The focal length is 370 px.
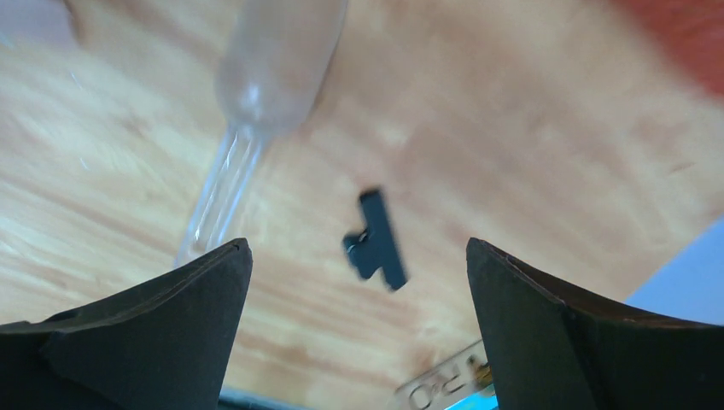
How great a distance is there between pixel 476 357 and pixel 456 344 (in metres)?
0.02

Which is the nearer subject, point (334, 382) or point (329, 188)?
point (329, 188)

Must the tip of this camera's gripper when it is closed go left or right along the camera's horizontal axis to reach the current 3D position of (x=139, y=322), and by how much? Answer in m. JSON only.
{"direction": "left", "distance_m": 0.040}

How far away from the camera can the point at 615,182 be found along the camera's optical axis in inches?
13.26

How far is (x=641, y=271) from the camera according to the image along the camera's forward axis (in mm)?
403

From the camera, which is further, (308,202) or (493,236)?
(493,236)

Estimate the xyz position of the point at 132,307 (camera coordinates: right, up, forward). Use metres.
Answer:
(-0.049, -0.023, 0.080)

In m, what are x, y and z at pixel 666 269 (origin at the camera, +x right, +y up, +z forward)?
(0.350, -0.075, 0.411)

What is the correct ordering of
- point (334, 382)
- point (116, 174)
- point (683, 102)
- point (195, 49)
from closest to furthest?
point (195, 49) < point (116, 174) < point (683, 102) < point (334, 382)

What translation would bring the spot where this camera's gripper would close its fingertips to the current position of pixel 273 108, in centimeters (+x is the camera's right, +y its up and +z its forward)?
(-5.1, 8.2, 9.9)

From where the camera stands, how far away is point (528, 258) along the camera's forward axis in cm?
36.0

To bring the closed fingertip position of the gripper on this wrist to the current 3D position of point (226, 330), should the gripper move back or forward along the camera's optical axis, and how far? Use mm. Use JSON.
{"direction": "back", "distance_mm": 26}

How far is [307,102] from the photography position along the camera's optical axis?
0.25 m

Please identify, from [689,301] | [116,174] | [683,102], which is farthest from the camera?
[689,301]

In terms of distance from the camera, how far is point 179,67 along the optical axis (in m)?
0.23

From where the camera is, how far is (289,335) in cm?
34.5

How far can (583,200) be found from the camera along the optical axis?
339 mm

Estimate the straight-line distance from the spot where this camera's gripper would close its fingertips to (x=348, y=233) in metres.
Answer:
0.16

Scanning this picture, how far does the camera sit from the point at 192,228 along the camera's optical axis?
27.7 cm

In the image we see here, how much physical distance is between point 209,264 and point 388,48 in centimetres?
19.2

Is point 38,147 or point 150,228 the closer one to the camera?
point 38,147

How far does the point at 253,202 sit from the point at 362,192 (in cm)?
8.4

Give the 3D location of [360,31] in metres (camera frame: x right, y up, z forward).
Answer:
(0.002, 0.111, 0.236)

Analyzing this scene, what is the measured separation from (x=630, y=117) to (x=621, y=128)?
1.1cm

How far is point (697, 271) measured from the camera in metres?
0.42

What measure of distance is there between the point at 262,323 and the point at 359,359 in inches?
4.42

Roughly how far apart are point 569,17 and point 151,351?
311 millimetres
